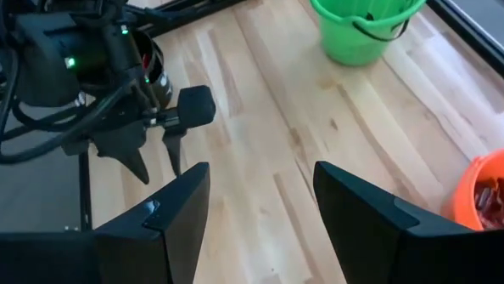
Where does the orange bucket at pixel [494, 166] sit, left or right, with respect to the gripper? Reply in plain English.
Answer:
The orange bucket at pixel [494, 166]? right.
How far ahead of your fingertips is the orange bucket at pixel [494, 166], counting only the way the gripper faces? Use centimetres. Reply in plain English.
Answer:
Looks like 18.1 centimeters.
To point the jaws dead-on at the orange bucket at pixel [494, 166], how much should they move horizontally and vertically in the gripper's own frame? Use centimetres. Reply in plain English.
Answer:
You'd move 27.5 centimeters to the right and 9.3 centimeters down.
